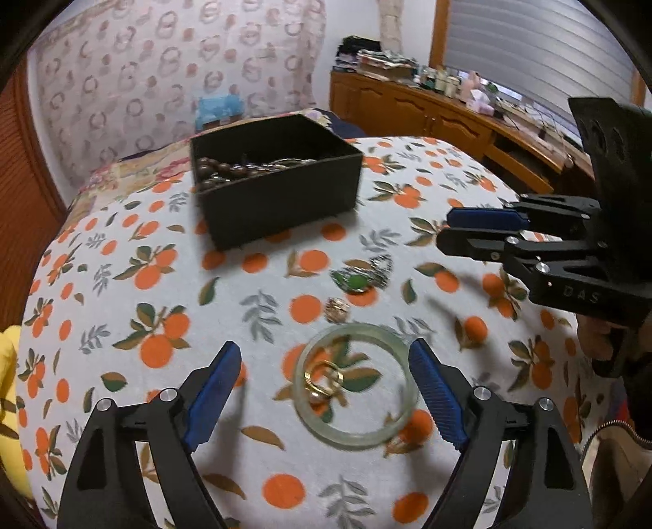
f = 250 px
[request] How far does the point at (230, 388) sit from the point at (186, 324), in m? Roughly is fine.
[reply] 0.07 m
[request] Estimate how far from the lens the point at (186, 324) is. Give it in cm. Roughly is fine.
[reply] 14 cm
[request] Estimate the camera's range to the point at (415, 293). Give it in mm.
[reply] 170 mm
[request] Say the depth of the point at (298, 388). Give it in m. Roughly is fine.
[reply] 0.12 m
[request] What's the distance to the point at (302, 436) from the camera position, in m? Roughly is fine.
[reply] 0.11 m
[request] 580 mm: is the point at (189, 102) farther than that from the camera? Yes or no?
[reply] Yes
